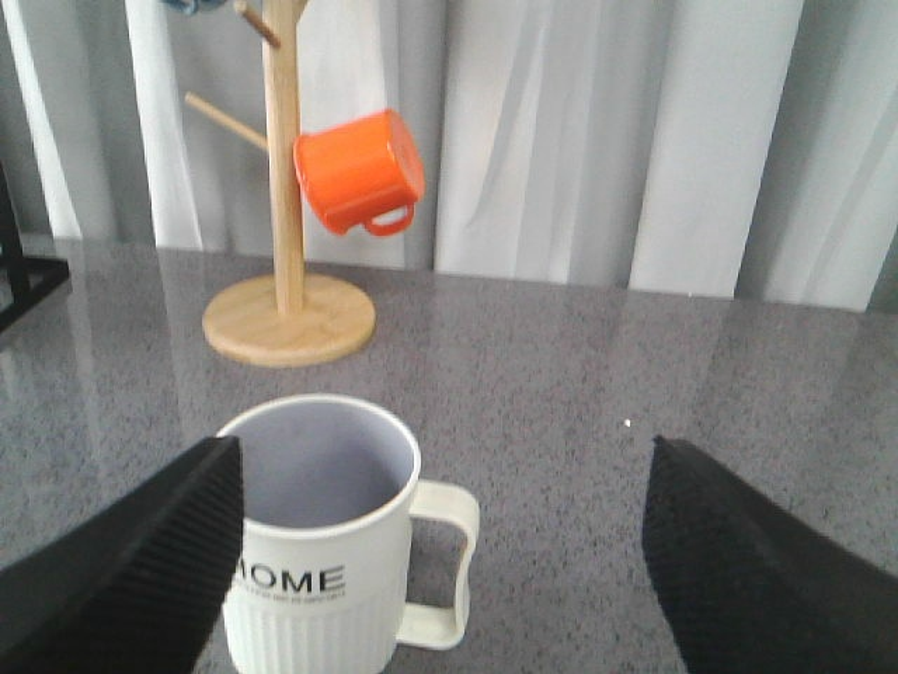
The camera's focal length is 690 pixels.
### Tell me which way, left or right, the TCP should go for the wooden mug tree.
left

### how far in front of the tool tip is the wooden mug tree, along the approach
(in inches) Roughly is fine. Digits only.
16

